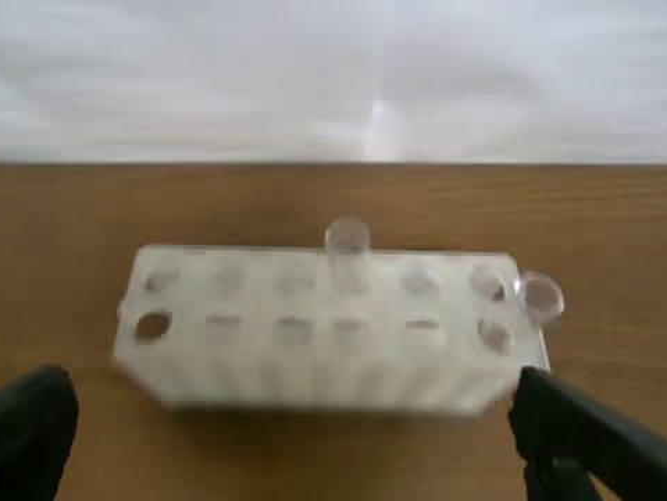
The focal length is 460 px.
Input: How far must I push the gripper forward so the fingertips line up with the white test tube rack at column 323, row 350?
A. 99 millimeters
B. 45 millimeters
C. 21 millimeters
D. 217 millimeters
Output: A. 99 millimeters
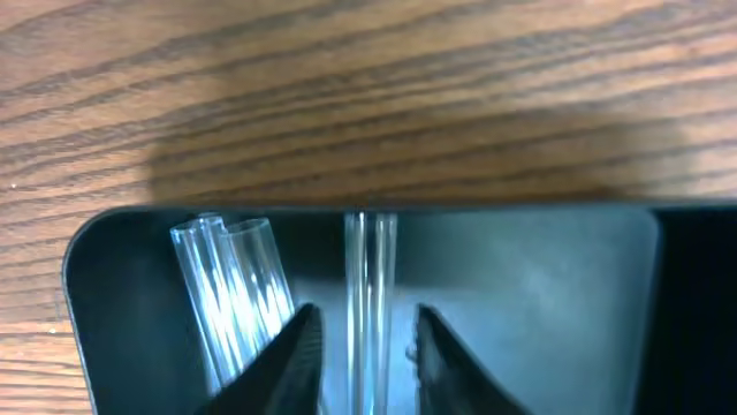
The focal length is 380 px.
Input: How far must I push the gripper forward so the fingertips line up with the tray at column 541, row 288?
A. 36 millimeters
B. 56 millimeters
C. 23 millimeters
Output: A. 36 millimeters
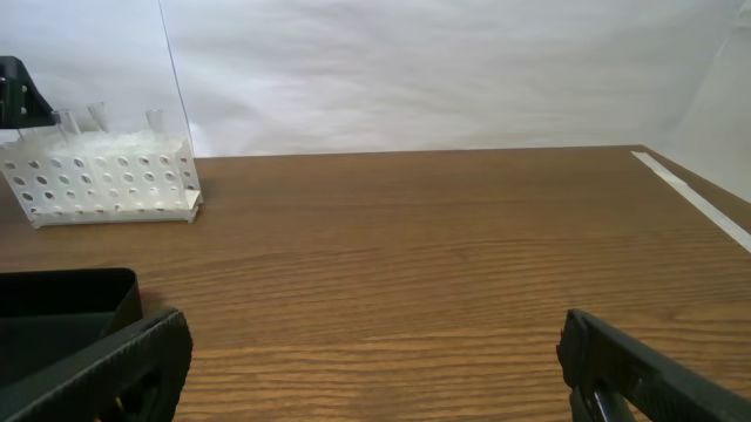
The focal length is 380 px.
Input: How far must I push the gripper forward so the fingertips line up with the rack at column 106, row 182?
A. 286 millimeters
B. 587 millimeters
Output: A. 286 millimeters
